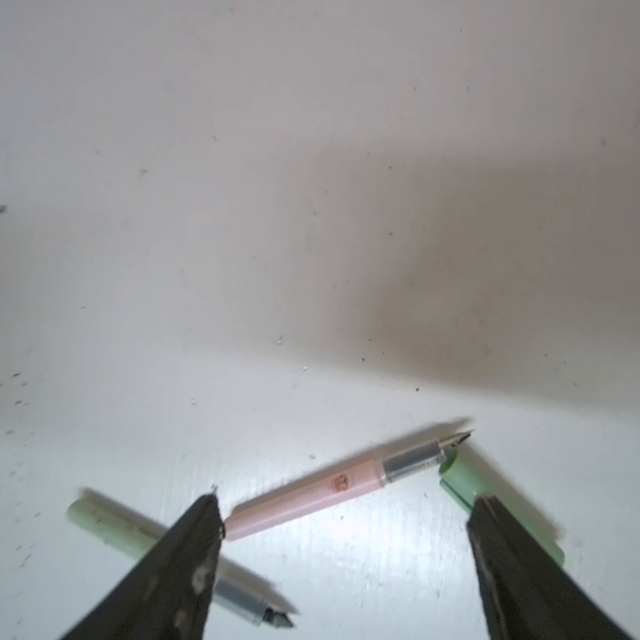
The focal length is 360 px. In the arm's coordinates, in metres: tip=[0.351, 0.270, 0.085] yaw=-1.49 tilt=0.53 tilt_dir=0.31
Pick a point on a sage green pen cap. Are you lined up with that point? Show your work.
Sage green pen cap: at (464, 476)
Going straight down, the gripper lands at: (363, 435)
Error right in the image: about 0.043 m
Error up in the image: about -0.013 m
Image right, in the arm's axes = (cos(yaw), sin(yaw)) = (cos(-1.49), sin(-1.49)) = (0.081, -0.997)
Image up, in the arm's axes = (-sin(yaw), cos(yaw)) = (0.997, 0.081)
Move = error right * image right + error up * image up = 0.043 * (0.081, -0.997) + (-0.013) * (0.997, 0.081) = (-0.009, -0.044) m
Goal = tip + move = (0.351, 0.270) + (-0.009, -0.044) = (0.342, 0.226) m
Distance to move = sqrt((-0.009)^2 + (-0.044)^2) = 0.045 m
Lined up (within 0.02 m)? 0.045 >= 0.02, so no
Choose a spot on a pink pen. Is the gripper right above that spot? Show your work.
Pink pen: at (320, 491)
Going straight down, the gripper lands at: (363, 435)
Error right in the image: about -0.020 m
Error up in the image: about -0.025 m
Image right, in the arm's axes = (cos(yaw), sin(yaw)) = (cos(-1.49), sin(-1.49)) = (0.081, -0.997)
Image up, in the arm's axes = (-sin(yaw), cos(yaw)) = (0.997, 0.081)
Move = error right * image right + error up * image up = -0.020 * (0.081, -0.997) + (-0.025) * (0.997, 0.081) = (-0.027, 0.018) m
Goal = tip + move = (0.351, 0.270) + (-0.027, 0.018) = (0.324, 0.288) m
Distance to move = sqrt((-0.027)^2 + 0.018^2) = 0.032 m
Lined up (within 0.02 m)? 0.032 >= 0.02, so no
